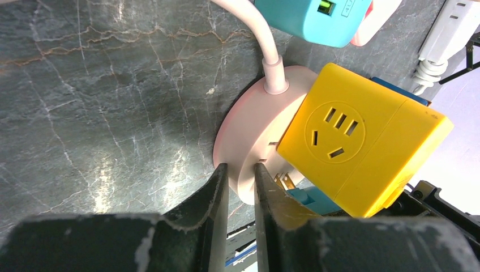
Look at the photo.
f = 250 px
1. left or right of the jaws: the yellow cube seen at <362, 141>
From what I can see, right.
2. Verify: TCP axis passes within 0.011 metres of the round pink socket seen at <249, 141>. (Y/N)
N
